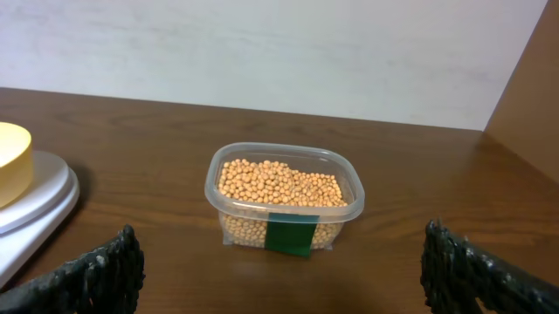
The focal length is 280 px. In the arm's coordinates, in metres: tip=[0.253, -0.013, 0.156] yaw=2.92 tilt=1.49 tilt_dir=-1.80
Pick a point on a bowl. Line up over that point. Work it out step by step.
Bowl: pixel (13, 161)
Where the gripper would land: below the image
Gap right in the image: about -0.233 m
Gap up in the image: about 0.151 m
Image right, in the arm's axes = (cos(yaw), sin(yaw)) = (cos(2.92), sin(2.92)) = (-0.976, 0.220)
Image up, in the arm's axes = (-sin(yaw), cos(yaw)) = (-0.220, -0.976)
Move = gap right * image right + gap up * image up = -0.233 * (-0.976, 0.220) + 0.151 * (-0.220, -0.976) = (0.194, -0.199) m
Goal = tip + move = (0.253, -0.013) + (0.194, -0.199) = (0.447, -0.212) m
Distance to move = sqrt(0.194^2 + (-0.199)^2) = 0.278 m
Lined up before the move (within 0.02 m)? 0.278 >= 0.02, so no
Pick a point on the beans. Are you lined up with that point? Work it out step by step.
Beans: pixel (279, 185)
Where the gripper would land: below the image
Gap right in the image: about 0.012 m
Gap up in the image: about 0.181 m
Image right, in the arm's axes = (cos(yaw), sin(yaw)) = (cos(2.92), sin(2.92)) = (-0.976, 0.220)
Image up, in the arm's axes = (-sin(yaw), cos(yaw)) = (-0.220, -0.976)
Move = gap right * image right + gap up * image up = 0.012 * (-0.976, 0.220) + 0.181 * (-0.220, -0.976) = (-0.052, -0.174) m
Goal = tip + move = (0.253, -0.013) + (-0.052, -0.174) = (0.201, -0.187) m
Distance to move = sqrt((-0.052)^2 + (-0.174)^2) = 0.182 m
Lined up (within 0.02 m)? 0.182 >= 0.02, so no
